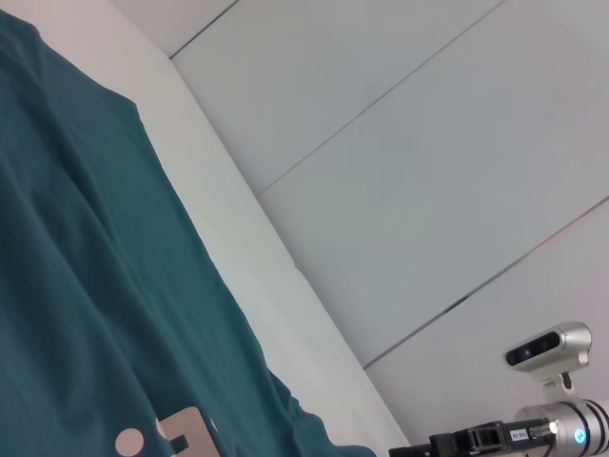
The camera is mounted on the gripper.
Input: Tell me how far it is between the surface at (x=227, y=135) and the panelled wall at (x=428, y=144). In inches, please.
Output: About 16.2 in, straight-line.
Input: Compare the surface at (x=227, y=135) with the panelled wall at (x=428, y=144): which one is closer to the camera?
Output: That's the panelled wall at (x=428, y=144).
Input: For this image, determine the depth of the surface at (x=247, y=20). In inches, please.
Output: 48.4 in, roughly.
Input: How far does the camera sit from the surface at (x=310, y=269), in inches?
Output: Approximately 41.1 in.
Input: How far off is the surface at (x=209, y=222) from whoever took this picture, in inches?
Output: The surface at (x=209, y=222) sits about 28.5 in away.
